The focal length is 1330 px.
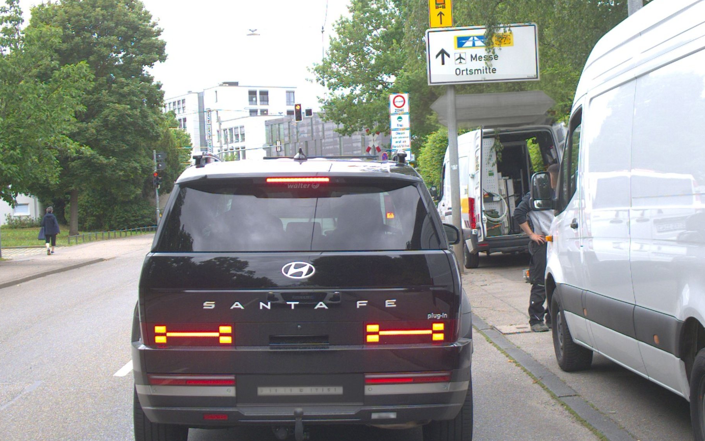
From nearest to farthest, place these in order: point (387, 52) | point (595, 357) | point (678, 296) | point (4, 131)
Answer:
1. point (678, 296)
2. point (595, 357)
3. point (4, 131)
4. point (387, 52)

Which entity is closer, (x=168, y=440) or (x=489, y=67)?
(x=168, y=440)

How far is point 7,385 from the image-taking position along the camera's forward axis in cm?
1088

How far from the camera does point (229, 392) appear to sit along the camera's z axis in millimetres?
6655

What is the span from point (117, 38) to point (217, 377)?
179 ft

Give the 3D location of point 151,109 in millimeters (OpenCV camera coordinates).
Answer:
(-8993, -4911, 59513)

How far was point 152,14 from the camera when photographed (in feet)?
204

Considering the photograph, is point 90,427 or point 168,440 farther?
point 90,427

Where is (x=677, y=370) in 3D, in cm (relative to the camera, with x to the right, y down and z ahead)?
(177, 81, 727)

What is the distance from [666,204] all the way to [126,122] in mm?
53084

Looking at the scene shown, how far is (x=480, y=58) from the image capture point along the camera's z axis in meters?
24.0

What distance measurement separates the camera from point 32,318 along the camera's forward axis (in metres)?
18.1

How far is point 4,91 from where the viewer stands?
125 ft

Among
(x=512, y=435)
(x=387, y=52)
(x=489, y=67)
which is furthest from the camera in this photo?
(x=387, y=52)

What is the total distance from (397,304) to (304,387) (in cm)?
62

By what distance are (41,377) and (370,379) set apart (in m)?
5.54

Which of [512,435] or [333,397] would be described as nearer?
[333,397]

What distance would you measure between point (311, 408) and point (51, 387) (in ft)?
14.7

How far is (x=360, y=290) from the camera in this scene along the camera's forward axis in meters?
6.61

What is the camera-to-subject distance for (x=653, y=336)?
25.3 ft

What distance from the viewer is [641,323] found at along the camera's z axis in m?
8.03

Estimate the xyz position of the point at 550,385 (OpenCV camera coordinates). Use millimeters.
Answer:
(1563, 1296, 10546)

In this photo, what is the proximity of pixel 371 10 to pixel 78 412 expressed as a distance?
55355 mm
